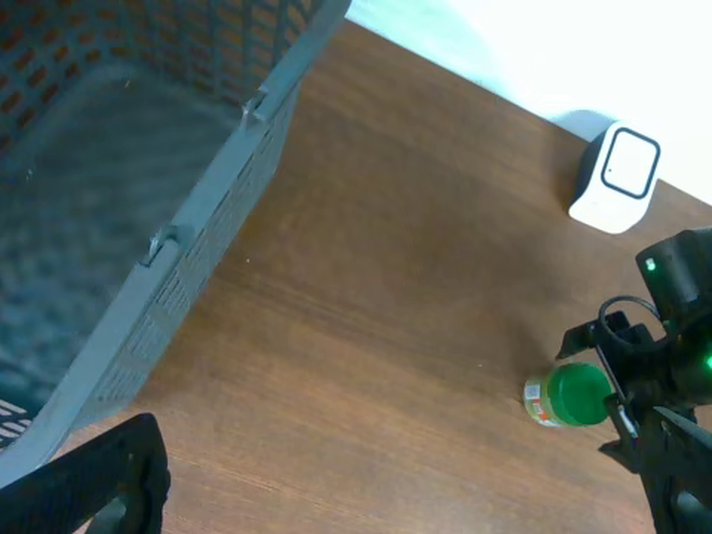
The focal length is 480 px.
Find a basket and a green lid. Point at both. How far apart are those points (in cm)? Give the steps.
Basket: pixel (111, 103), depth ≈ 54.6 cm
Green lid: pixel (579, 387), depth ≈ 48.2 cm
Offset in the image plane ≈ 59.7 cm
Depth offset = 54.6 − 48.2 = 6.4 cm
Straight-line distance = √(offset in the image plane² + depth offset²) = √(59.7² + 6.4²) = 60.0 cm
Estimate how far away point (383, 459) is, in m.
0.52
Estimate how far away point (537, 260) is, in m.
0.65
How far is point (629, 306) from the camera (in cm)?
66.8
